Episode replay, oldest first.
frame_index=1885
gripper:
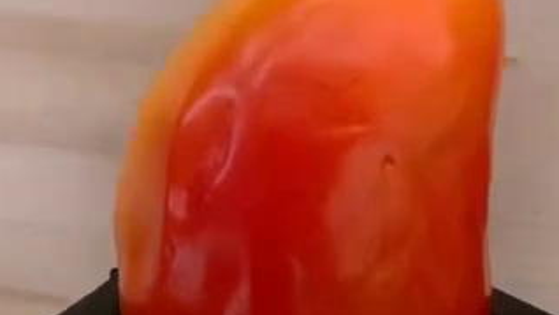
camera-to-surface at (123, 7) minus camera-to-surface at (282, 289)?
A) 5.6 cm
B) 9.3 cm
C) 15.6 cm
A
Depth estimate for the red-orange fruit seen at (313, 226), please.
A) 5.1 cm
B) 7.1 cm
B
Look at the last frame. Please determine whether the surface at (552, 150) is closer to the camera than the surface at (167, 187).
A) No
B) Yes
A
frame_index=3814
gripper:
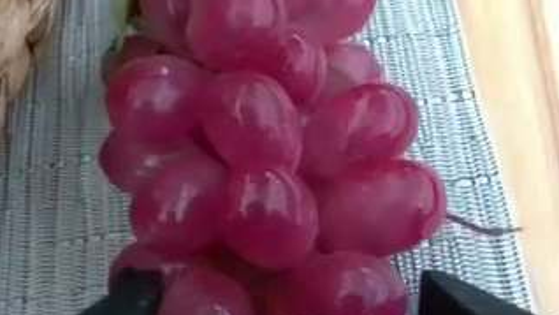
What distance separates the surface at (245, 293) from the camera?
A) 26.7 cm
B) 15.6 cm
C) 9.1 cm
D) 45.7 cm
C
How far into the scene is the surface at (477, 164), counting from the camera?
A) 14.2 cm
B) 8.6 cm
A
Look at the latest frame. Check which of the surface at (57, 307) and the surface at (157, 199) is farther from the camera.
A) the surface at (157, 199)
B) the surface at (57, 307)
B
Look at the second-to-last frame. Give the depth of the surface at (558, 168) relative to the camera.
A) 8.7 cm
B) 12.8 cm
B
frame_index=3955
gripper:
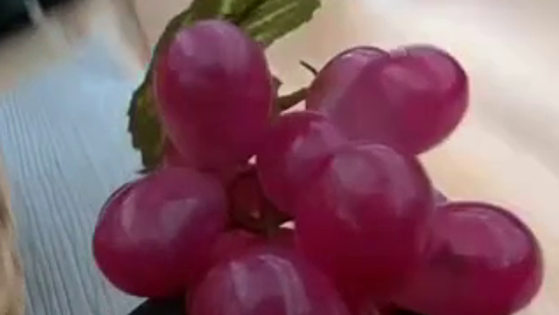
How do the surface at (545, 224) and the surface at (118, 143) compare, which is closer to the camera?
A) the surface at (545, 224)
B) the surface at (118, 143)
A
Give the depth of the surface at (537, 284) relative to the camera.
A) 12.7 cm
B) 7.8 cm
B
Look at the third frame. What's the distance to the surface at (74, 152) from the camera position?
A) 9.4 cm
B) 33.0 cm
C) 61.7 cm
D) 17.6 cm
B
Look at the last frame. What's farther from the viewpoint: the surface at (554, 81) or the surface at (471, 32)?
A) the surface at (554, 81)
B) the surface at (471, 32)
B
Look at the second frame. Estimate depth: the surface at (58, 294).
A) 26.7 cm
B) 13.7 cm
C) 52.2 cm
B
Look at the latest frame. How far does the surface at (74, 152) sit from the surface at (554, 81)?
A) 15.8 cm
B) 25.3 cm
B
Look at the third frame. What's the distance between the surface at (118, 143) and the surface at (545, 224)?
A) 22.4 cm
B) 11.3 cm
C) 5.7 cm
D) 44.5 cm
A
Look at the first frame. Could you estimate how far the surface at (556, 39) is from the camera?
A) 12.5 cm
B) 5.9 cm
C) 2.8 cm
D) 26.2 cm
A
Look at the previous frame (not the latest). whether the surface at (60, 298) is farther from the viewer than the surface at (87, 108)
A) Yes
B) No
B
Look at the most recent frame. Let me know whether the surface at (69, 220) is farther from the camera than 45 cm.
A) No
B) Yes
A
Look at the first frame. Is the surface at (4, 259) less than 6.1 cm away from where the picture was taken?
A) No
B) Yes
A
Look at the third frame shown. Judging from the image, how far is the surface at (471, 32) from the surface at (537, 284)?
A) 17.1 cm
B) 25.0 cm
B
